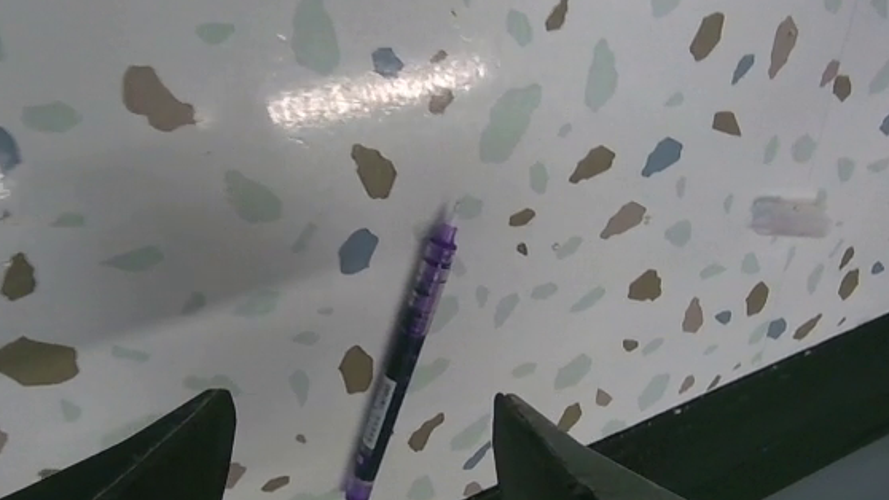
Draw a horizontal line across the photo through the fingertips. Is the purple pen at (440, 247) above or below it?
above
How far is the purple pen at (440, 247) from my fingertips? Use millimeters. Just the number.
68
